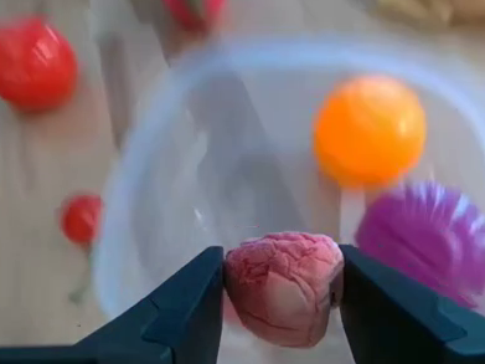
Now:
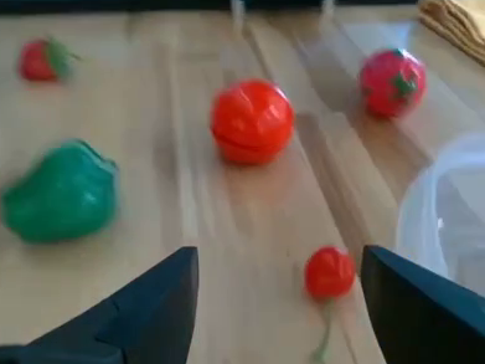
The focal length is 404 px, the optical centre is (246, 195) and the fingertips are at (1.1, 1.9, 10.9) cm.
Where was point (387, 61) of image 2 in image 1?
out of view
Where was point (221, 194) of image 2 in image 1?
[12, 148]
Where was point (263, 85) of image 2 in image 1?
[35, 25]
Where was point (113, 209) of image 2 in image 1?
out of view
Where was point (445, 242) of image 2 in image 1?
[209, 155]
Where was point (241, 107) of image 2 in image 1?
[8, 58]
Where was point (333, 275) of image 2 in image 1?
[83, 223]
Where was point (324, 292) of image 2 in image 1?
[80, 237]
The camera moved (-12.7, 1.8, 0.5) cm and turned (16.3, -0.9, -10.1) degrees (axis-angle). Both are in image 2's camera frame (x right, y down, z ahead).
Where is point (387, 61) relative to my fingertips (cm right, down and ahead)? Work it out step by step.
Same point in image 1: out of view, so can't triangulate
Estimated depth ≈ 29.4 cm
Right of the camera = (x − centre x) × depth / focal length = (387 − 246) × 29.4 / 404 = 10.3 cm
Down from the camera = (y − centre y) × depth / focal length = (61 − 195) × 29.4 / 404 = -9.8 cm
From the fingertips = (right, down, depth) − fingertips = (10.3, -9.8, 29.4) − (1.1, 1.9, 10.9) = (9.2, -11.7, 18.5) cm
Between the fingers? no
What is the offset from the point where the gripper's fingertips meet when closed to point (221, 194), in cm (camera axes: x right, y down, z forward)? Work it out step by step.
Same point in image 1: (12, 148)
Lens distortion: small
With the camera's turn undone = (12, 148) rotated by (-16.3, 0.9, 10.1) degrees = (23, 224)
Disparity in x = 23 − 221 = -198 px
Pixels from centre = 23 − 246 = -223 px
Depth = (focal length × move right − pixels from centre × move ahead) / disparity = (404 × (-12.7) − (-223) × 0.5) / (-198) = (-5130.8 − (-111.5)) / (-198) = -5019.3 / (-198) = 25.4 cm
Right of the camera = (x − centre x) × depth / focal length = (221 − 246) × 25.4 / 404 = -1.6 cm
Down from the camera = (y − centre y) × depth / focal length = (194 − 195) × 25.4 / 404 = -0.1 cm
From the fingertips = (right, down, depth) − fingertips = (-1.6, -0.1, 25.4) − (1.1, 1.9, 10.9) = (-2.7, -2.0, 14.5) cm
Between the fingers? no
